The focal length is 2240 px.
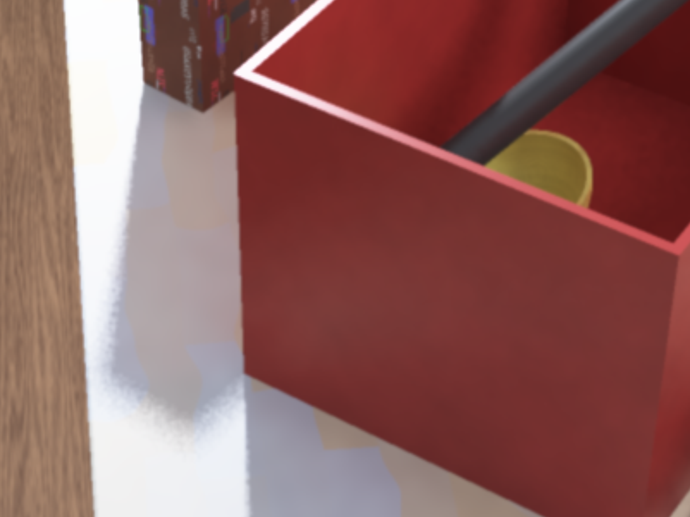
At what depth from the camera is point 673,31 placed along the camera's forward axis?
1.482 metres

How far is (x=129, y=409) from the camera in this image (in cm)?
129.7

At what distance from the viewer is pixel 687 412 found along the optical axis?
1187mm

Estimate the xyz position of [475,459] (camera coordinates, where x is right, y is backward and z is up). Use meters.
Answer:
(0.072, -1.242, -0.111)

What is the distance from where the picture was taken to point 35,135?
2941 mm

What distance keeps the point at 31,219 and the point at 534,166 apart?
4.963 ft

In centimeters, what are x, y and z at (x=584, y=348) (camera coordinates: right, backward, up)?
(12.2, -114.2, -4.6)

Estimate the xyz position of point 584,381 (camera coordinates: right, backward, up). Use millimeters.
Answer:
(123, -1156, -63)

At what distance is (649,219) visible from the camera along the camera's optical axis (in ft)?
4.665

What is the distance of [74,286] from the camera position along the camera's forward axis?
272.0cm

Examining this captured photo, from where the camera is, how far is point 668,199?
4.716 ft

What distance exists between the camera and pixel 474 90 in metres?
1.439

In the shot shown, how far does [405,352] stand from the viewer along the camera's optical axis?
4.017 ft
